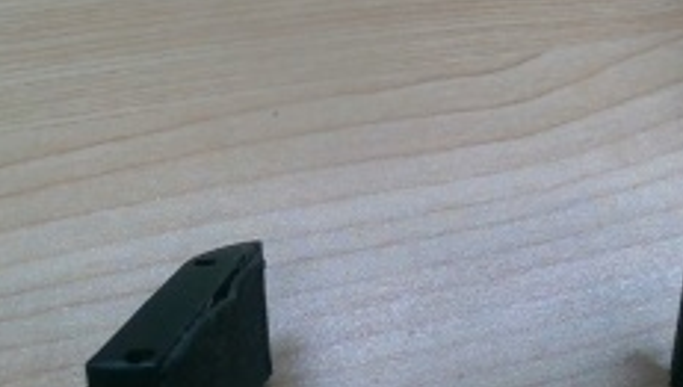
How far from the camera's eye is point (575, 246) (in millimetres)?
115

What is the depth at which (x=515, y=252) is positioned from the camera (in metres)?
0.12

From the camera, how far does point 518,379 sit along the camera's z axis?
0.10 meters

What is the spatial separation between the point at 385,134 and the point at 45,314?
71mm

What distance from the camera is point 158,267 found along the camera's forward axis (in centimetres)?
12.0

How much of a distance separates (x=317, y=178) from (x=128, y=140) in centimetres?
4.0

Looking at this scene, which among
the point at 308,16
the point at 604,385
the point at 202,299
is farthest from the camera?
the point at 308,16

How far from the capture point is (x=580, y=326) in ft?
0.35

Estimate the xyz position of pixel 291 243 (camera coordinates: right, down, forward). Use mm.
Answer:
(-9, 9, 120)

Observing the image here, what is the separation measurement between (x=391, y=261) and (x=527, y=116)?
44 mm

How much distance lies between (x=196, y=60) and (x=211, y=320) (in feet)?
0.29

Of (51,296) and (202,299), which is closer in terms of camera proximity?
(202,299)

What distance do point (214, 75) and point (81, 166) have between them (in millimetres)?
34

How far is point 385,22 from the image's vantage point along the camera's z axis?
15.2cm

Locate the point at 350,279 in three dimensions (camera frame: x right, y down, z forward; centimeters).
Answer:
(0.2, 1.6, 11.5)

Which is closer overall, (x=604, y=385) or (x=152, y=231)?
(x=604, y=385)

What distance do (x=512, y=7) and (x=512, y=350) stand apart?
3.36 inches

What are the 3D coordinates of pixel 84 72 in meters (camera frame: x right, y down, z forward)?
(-0.056, -0.026, 0.150)

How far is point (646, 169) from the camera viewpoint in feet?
0.40

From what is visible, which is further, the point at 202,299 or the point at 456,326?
the point at 456,326

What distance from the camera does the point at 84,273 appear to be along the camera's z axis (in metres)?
0.12

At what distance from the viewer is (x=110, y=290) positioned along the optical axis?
0.388 feet

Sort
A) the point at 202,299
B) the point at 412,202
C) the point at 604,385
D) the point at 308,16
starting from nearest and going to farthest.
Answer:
the point at 202,299 < the point at 604,385 < the point at 412,202 < the point at 308,16
